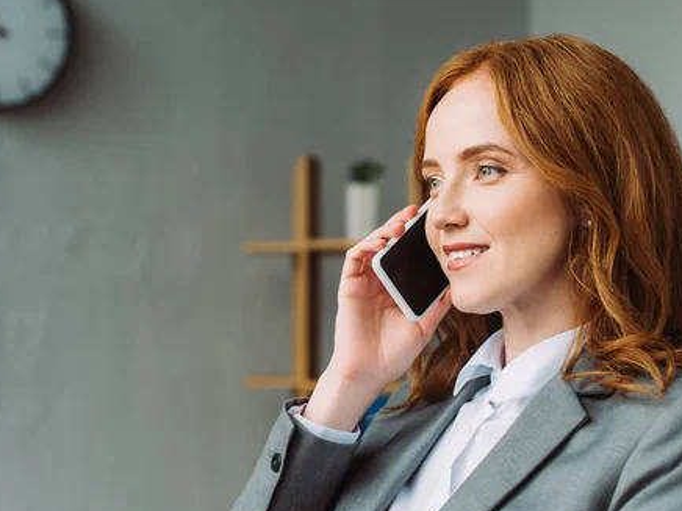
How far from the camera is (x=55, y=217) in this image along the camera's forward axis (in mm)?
3493

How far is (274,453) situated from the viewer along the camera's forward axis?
57.0 inches

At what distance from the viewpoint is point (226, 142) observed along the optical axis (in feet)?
12.4

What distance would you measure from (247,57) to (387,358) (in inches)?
97.1

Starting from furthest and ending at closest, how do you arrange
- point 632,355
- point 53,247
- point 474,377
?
point 53,247, point 474,377, point 632,355

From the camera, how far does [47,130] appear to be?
3498mm

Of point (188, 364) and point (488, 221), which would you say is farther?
point (188, 364)

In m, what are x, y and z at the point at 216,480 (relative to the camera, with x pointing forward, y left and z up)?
(3.70, 0.42, -0.75)

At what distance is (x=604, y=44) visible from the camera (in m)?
4.07

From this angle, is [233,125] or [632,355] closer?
[632,355]

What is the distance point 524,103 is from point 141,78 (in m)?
2.55

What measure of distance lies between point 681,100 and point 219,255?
1736 mm

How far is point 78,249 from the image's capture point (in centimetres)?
352

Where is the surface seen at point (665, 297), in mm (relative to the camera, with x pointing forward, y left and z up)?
(1275, -379, -49)

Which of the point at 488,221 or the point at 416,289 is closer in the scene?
the point at 488,221

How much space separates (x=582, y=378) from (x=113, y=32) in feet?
8.96

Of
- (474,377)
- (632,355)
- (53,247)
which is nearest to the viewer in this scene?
(632,355)

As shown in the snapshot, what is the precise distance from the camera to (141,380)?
3.60m

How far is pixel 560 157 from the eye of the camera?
128 centimetres

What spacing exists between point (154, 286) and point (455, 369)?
7.20 ft

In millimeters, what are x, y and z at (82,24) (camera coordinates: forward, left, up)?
(3602, 834, 746)

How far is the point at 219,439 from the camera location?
3720 millimetres

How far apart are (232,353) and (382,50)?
123 cm
